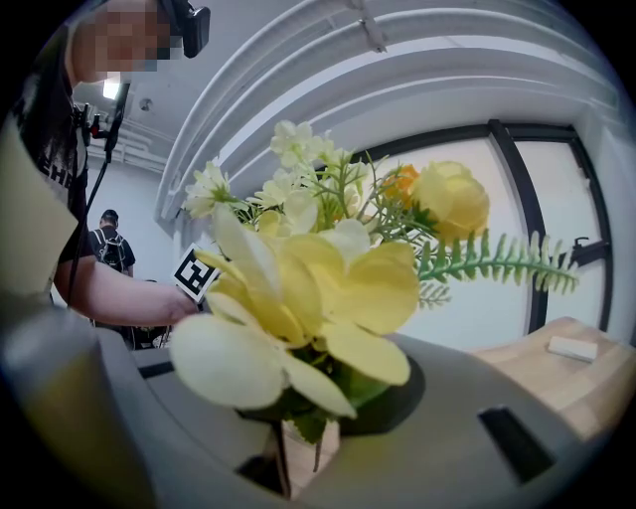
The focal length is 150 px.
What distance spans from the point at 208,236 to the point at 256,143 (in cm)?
125.1

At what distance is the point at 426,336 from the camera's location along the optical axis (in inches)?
27.70

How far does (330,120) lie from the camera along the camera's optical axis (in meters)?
0.689

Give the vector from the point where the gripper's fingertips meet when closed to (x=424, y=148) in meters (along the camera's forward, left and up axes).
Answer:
(0.638, -0.689, 0.716)

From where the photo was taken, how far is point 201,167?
103.8 centimetres

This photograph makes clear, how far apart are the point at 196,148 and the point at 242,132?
1.558 feet

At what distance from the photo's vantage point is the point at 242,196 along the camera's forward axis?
138.5 centimetres

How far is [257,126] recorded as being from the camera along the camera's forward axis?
2.712 feet

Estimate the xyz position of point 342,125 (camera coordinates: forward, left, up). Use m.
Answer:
(0.674, -0.122, 0.680)

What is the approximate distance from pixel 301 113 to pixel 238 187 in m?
0.905

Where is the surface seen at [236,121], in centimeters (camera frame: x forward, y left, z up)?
(72.3, 54.7, 84.1)

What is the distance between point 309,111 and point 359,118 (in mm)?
374

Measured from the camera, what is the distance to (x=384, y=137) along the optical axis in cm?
76.3

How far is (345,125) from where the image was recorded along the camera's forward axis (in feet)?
2.210

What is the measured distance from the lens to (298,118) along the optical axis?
31.98 inches

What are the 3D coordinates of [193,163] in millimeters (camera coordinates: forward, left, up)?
(983, 1121, 772)

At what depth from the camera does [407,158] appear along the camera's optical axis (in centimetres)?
80.7

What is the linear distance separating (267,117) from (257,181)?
532mm

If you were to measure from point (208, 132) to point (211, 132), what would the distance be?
0.202 feet
